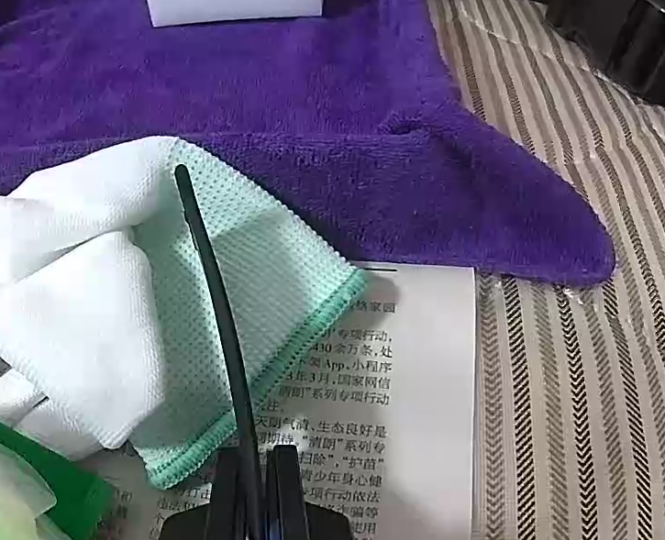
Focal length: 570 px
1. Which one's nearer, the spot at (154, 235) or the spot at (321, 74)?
spot at (154, 235)
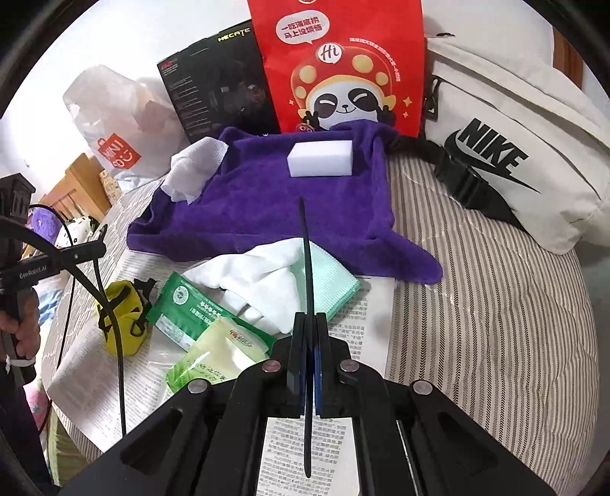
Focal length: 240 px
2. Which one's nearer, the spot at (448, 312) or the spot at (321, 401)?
spot at (321, 401)
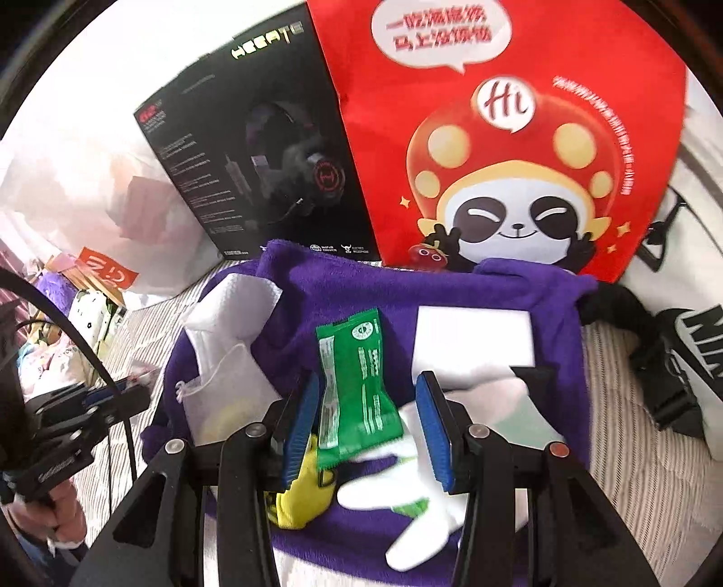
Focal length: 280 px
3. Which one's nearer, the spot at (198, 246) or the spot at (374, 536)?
spot at (374, 536)
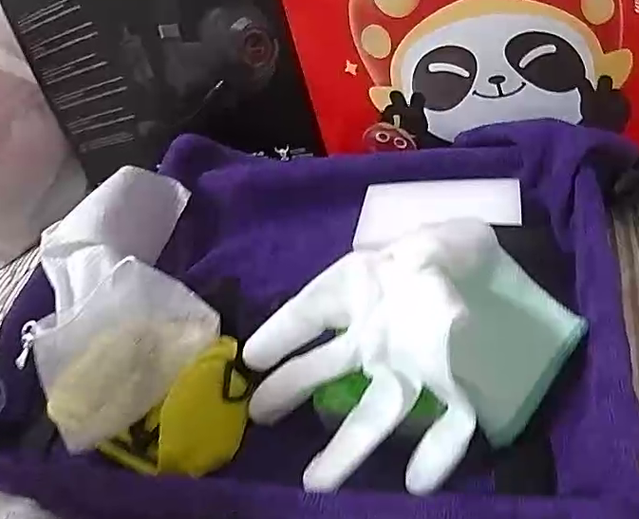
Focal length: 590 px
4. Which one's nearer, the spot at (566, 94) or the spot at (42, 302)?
spot at (566, 94)
